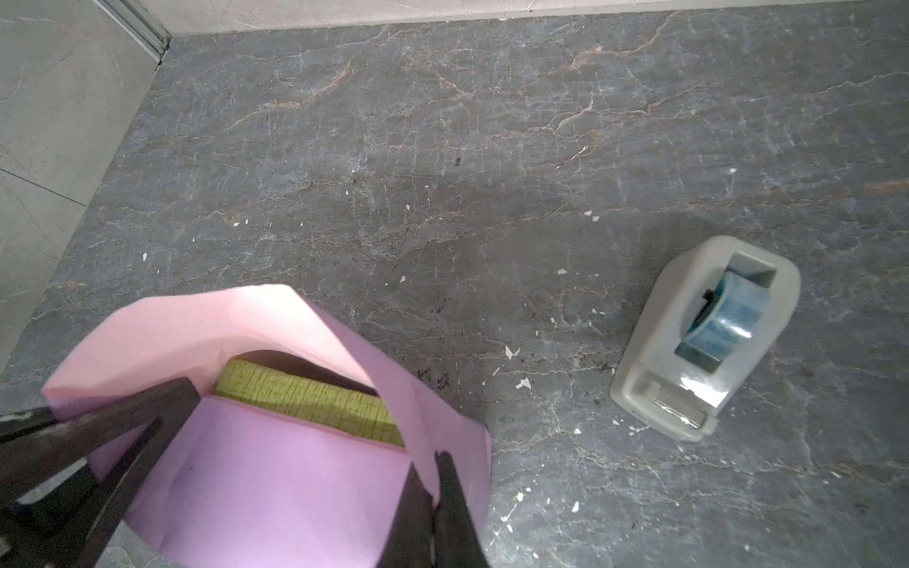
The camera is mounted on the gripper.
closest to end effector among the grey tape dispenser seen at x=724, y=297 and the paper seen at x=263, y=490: the paper
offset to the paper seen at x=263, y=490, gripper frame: left by 6.9 cm; down by 4.2 cm; forward by 2.0 cm
